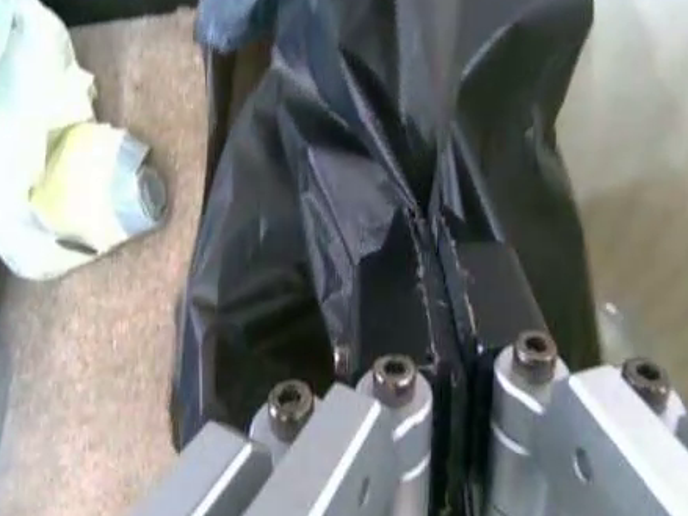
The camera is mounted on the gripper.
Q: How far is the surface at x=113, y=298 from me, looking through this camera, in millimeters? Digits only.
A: 514
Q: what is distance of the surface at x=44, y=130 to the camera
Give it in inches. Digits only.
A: 19.6
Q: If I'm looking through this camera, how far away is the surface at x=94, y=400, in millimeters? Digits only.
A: 497
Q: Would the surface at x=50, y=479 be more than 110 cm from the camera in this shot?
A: nope
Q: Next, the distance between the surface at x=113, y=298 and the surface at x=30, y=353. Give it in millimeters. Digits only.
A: 99
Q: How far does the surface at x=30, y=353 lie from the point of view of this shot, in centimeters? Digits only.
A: 52.6
